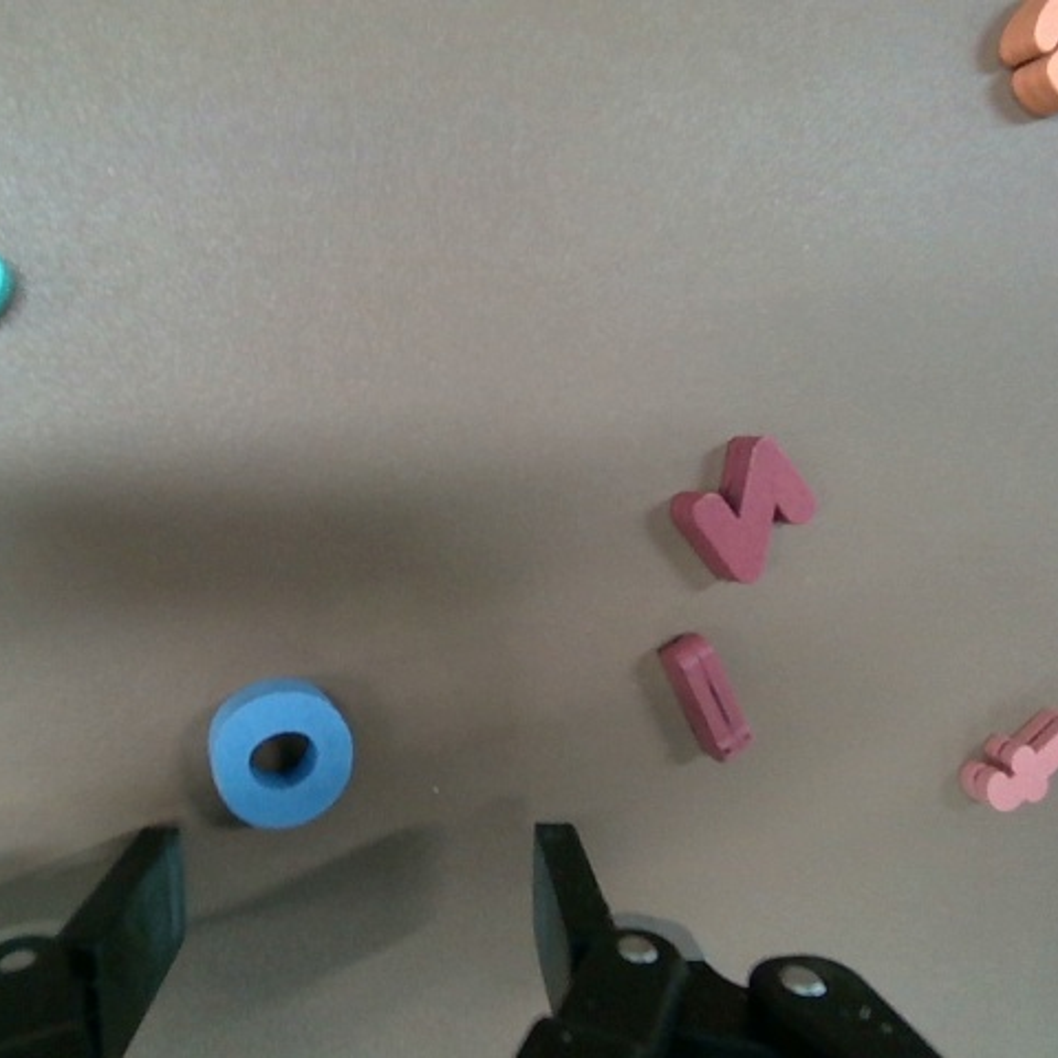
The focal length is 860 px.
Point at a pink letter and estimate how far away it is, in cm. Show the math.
Position in the image: (1023, 759)
Edges: (1002, 735), (1050, 783)
Span in pixels = sqrt((1050 - 1002)^2 + (783 - 735)^2) = 68 px
Real span: about 1.7 cm
Depth = focal length * real span / span in pixels = 860 * 1.7 / 68 = 21.5 cm
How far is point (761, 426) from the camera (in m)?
0.18
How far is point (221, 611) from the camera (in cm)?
14.8
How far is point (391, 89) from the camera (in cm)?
14.4
